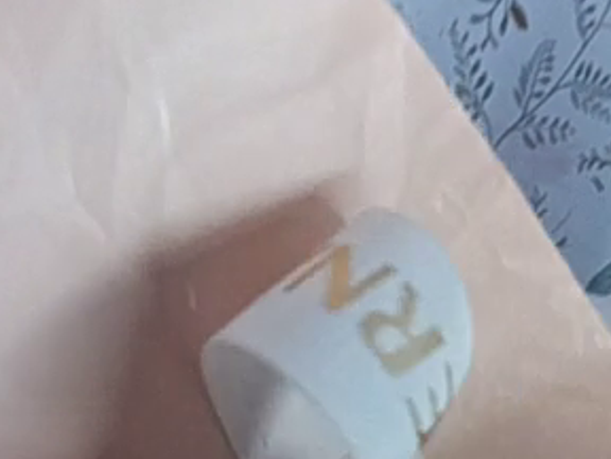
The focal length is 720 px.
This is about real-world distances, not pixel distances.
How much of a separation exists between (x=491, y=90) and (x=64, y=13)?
0.449 ft

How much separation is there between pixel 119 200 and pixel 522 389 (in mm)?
105

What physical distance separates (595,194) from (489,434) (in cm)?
11.6

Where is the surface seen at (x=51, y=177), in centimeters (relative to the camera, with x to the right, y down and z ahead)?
(-6.1, -1.2, 16.7)

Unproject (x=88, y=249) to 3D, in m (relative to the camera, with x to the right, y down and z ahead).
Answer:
(-0.050, 0.005, 0.162)

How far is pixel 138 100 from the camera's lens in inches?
6.63

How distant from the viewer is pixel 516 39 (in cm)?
24.1

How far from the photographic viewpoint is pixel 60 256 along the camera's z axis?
160 millimetres

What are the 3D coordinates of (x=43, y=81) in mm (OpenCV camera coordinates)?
(-66, -36, 170)

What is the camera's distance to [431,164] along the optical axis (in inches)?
7.42

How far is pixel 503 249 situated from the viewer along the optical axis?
0.580 ft

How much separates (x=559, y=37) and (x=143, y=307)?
0.596 feet

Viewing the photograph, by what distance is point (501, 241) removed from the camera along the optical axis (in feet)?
0.58

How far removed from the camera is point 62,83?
6.70 inches

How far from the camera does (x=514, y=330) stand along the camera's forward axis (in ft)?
0.55

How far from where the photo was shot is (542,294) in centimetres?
17.1
